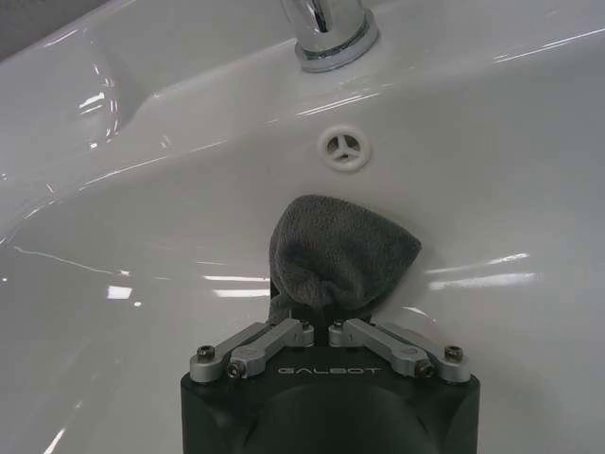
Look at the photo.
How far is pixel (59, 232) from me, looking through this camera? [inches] 10 inches or so.
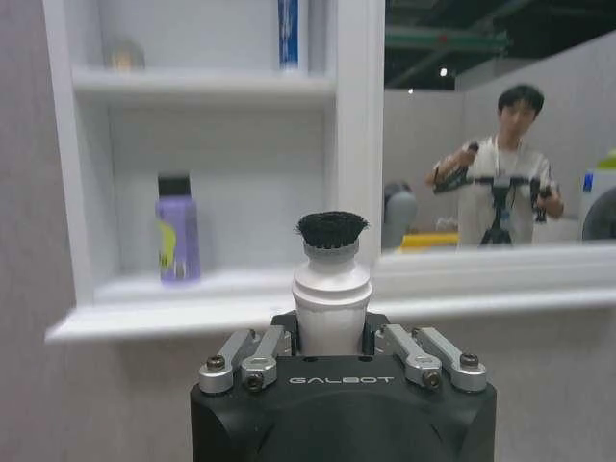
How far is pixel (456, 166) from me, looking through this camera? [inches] 18 inches or so.
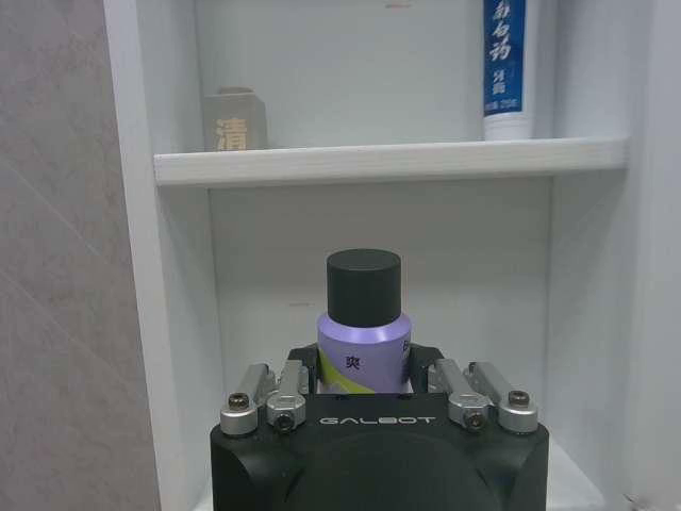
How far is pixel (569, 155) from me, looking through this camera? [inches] 9 inches or so.
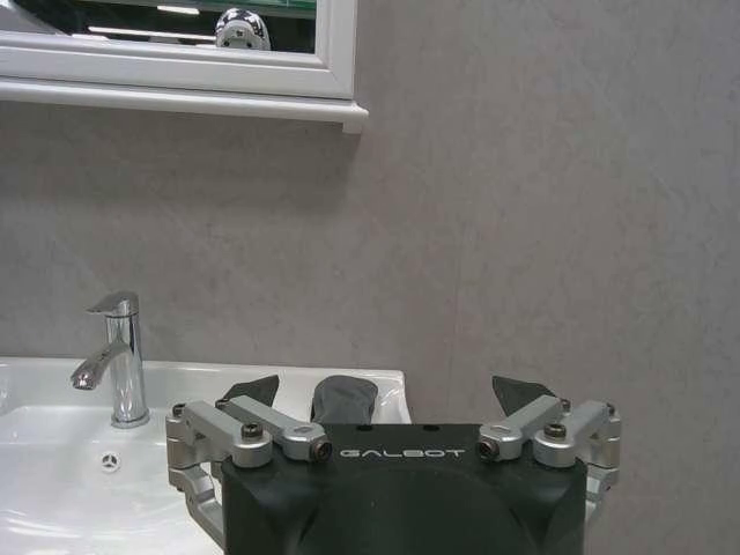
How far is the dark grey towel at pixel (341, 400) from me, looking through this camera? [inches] 25 inches or so.
